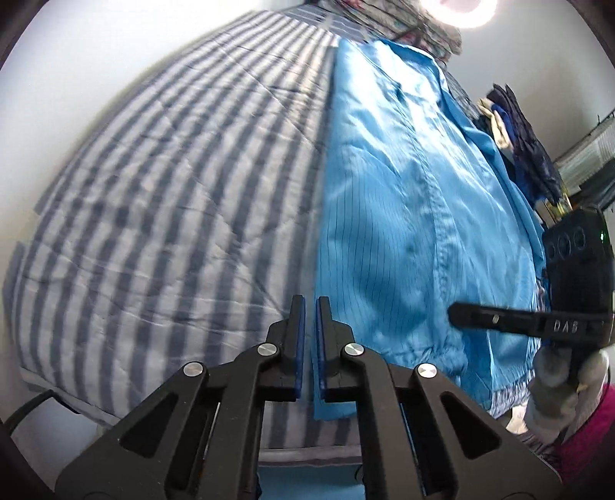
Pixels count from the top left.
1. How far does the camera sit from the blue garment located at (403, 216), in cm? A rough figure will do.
18 centimetres
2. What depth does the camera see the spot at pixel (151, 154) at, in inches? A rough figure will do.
6 inches
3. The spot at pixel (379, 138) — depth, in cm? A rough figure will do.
21 centimetres
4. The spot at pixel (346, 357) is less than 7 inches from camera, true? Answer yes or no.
yes
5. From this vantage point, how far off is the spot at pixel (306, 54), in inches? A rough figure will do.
11 inches
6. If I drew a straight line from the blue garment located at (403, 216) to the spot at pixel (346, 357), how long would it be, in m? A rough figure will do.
0.14 metres
